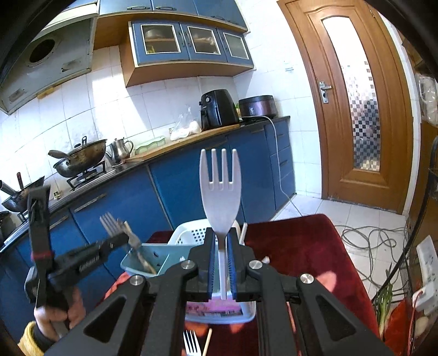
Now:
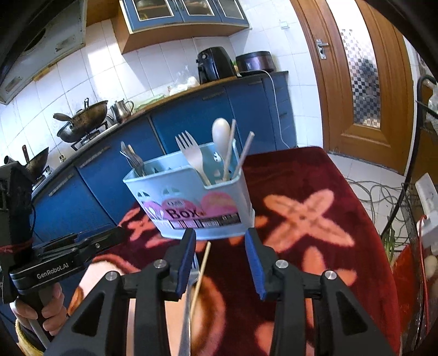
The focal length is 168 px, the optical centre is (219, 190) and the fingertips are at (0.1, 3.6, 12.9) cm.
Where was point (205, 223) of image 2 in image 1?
[207, 314]
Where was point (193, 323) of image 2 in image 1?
out of view
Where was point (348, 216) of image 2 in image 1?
[347, 301]
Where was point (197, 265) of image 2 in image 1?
[199, 350]
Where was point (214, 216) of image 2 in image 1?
[217, 311]
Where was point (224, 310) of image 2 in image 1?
out of view
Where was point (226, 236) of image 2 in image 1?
[227, 322]
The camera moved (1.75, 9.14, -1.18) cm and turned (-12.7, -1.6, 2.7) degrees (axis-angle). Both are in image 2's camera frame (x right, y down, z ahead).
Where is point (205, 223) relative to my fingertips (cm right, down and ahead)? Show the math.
In image 1: (207, 314)
Lens distortion: too large to triangulate
Depth by eye ~ 26.4 cm
Right of the camera ~ -2.3 cm
Down from the camera ~ 5.4 cm
Offset = (right, down, depth) - fingertips = (-2.3, 5.4, 26.4) - (0.1, 3.6, 12.9) = (-2.4, 1.8, 13.5) cm
Would the fingertips close on that exact spot? no
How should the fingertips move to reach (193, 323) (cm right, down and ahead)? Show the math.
In image 1: out of view, so can't triangulate
Depth by eye ~ 15.9 cm
Right of the camera ~ -3.3 cm
Down from the camera ~ 16.6 cm
Offset = (right, down, depth) - fingertips = (-3.3, 16.6, 15.9) - (0.1, 3.6, 12.9) = (-3.4, 13.0, 3.0) cm
Would the fingertips close on that exact spot? no
